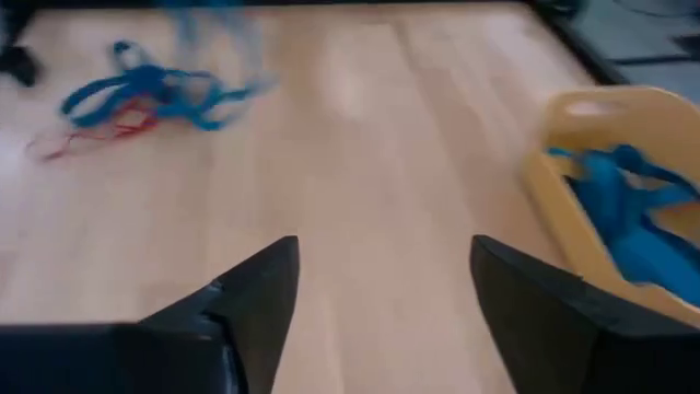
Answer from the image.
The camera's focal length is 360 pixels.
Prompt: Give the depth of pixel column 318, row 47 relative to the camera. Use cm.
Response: Roughly 46.4 cm

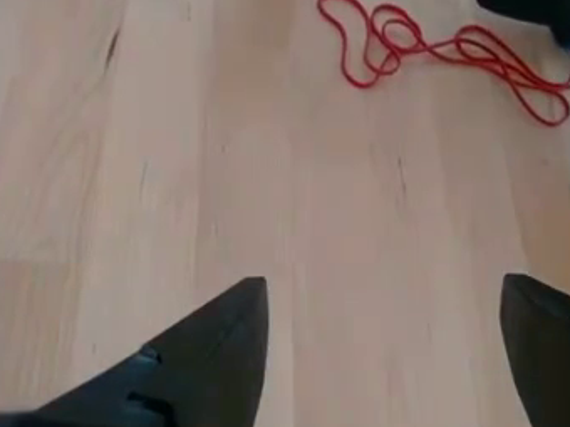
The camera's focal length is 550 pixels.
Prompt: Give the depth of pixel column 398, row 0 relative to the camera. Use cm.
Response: Roughly 37.3 cm

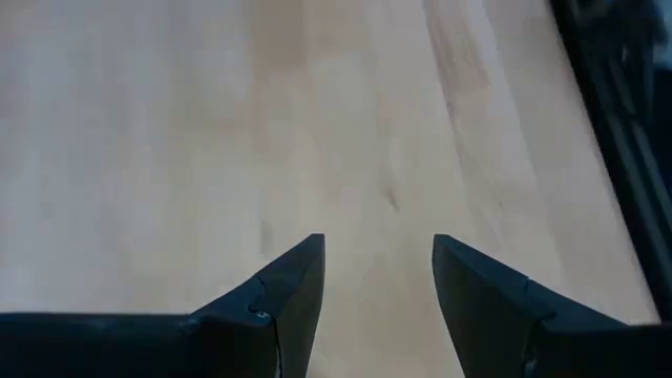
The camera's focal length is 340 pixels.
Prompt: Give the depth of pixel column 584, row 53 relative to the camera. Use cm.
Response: Roughly 24.3 cm

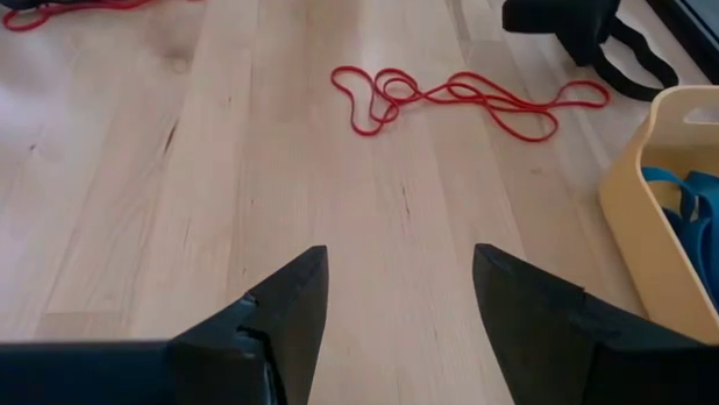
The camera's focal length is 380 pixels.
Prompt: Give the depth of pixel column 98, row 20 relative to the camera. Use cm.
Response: Roughly 32.9 cm

